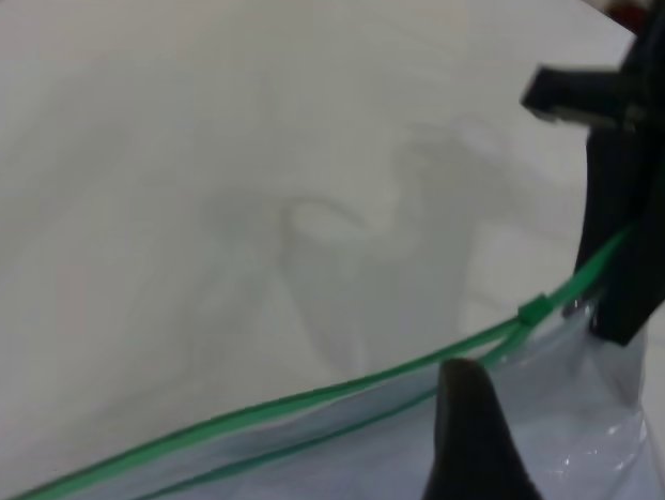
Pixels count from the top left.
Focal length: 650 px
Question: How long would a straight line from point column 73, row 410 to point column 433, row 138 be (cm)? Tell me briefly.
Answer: Just about 32.6 cm.

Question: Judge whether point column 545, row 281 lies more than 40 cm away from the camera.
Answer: yes

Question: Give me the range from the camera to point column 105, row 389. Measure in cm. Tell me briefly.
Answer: Roughly 33.5 cm from the viewpoint.

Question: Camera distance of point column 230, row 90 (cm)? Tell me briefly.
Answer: Roughly 47.2 cm from the viewpoint.

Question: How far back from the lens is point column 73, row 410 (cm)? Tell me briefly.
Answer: Estimated at 32.5 cm.

